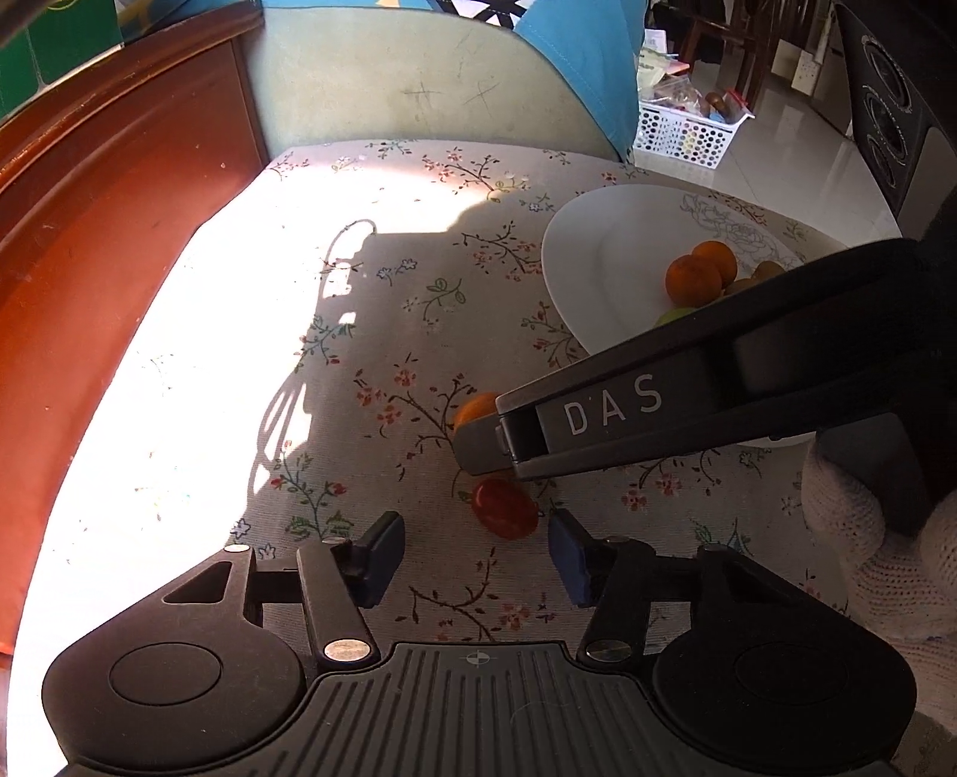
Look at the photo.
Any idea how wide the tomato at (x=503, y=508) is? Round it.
Somewhere near 3 centimeters.
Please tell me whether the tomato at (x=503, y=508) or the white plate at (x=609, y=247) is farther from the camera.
The white plate is further.
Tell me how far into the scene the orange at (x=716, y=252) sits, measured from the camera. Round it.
I'd say 22 centimeters.
